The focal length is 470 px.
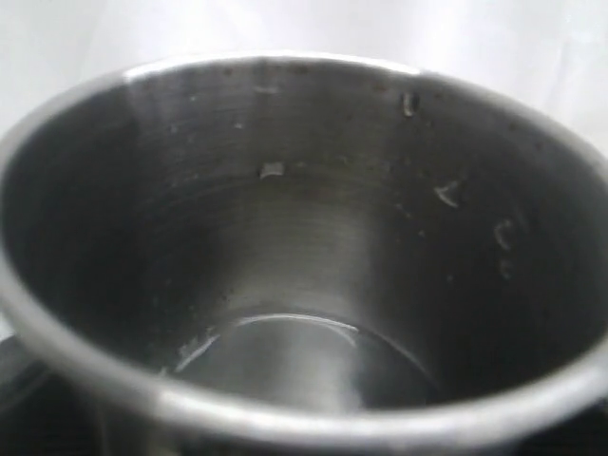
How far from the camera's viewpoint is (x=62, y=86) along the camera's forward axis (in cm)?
21.8

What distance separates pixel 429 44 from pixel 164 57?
15.3 centimetres

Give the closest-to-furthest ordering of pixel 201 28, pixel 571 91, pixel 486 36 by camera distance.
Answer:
pixel 201 28 → pixel 486 36 → pixel 571 91

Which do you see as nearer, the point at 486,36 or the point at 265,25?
the point at 265,25

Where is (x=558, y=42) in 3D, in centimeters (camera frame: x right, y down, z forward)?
(17.1, -11.0, 31.6)

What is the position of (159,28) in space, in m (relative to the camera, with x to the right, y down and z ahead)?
(-0.067, -0.083, 0.220)

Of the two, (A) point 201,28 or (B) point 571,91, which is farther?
(B) point 571,91

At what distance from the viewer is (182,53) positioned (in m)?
0.23

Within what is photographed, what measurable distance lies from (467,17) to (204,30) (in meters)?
0.16

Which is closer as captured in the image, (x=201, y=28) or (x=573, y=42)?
(x=201, y=28)

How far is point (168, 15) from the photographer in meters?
0.22

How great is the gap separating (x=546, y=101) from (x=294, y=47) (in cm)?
20.1

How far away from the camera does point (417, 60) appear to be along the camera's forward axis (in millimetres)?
281

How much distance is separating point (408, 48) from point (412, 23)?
14 millimetres

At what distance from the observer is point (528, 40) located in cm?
30.6

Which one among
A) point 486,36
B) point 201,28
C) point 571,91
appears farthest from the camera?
point 571,91

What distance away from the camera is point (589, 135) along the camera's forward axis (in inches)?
14.83

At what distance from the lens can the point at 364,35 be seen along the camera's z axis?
26.1cm

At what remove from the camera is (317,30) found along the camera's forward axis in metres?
0.25

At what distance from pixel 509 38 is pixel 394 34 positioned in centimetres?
8.5

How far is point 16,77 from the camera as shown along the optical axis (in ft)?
0.68

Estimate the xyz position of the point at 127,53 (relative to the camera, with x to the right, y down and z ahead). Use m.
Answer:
(-0.082, -0.072, 0.221)

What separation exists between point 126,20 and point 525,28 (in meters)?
0.24
